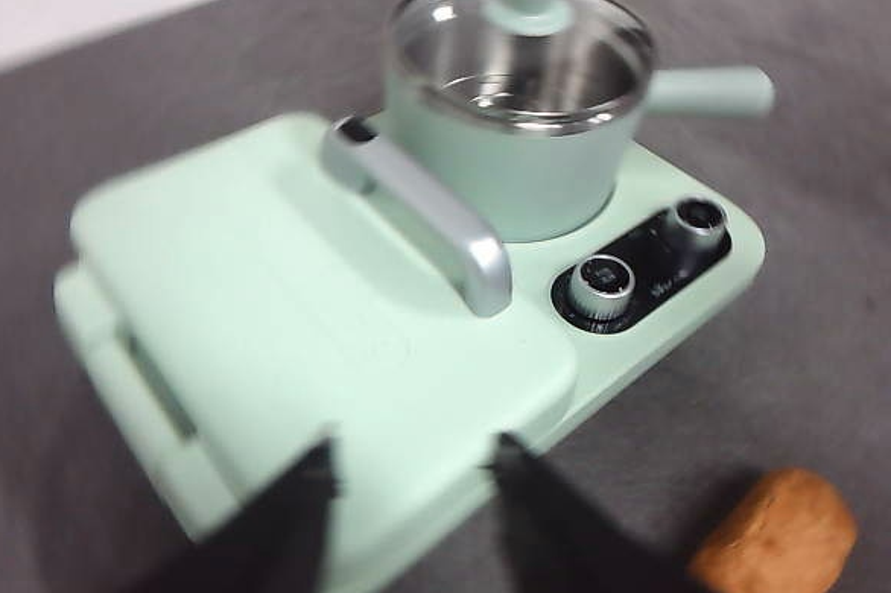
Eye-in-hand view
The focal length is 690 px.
[request] How far must I push the gripper forward so the fingertips line up with the lid knob @ (531, 8)? A rough figure will do. Say it as you would aloud.
[reply] Twelve inches.
[request] Robot, how far up or down in your own frame do you need to shift to line up with the lid knob @ (531, 8)? A rough figure will do. Say it as you would aloud.
[reply] Up: three inches.
